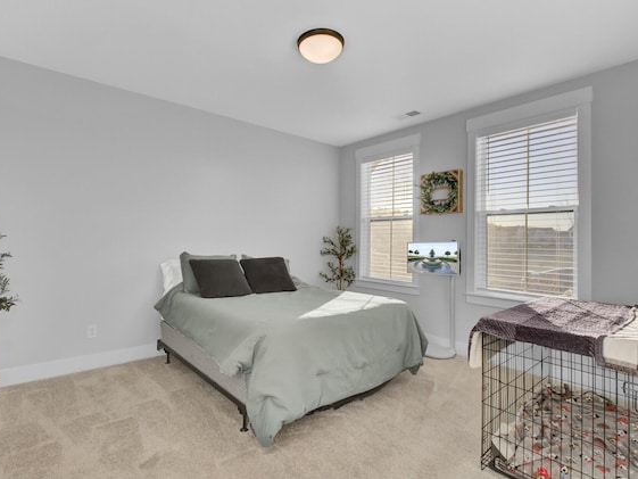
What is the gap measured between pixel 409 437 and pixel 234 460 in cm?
104

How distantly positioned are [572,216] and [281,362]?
277 cm

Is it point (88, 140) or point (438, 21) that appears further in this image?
point (88, 140)

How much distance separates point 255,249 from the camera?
434 cm

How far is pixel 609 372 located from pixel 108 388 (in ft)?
12.7

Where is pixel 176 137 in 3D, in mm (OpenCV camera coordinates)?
(-1502, -1080, 3721)

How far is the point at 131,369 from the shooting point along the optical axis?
3.20 meters

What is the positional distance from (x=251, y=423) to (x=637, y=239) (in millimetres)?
3081

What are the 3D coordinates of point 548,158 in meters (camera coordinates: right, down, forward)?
(2.06, -0.73, 3.26)

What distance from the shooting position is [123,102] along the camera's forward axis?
338 centimetres

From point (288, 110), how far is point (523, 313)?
2.99 m

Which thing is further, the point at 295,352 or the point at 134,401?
the point at 134,401

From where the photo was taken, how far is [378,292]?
15.6 ft

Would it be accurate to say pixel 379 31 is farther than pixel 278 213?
No

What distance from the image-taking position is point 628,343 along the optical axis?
4.81 feet

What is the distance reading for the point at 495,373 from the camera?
340cm

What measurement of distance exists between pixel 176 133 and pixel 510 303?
3.75 m

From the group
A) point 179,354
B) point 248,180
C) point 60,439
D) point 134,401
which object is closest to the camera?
point 60,439

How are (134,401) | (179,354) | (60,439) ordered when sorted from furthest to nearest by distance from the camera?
(179,354), (134,401), (60,439)

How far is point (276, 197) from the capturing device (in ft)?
15.0

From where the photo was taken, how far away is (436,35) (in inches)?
97.1

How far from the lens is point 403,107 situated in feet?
12.3

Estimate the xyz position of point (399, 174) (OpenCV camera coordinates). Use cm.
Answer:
(102, -82, 456)
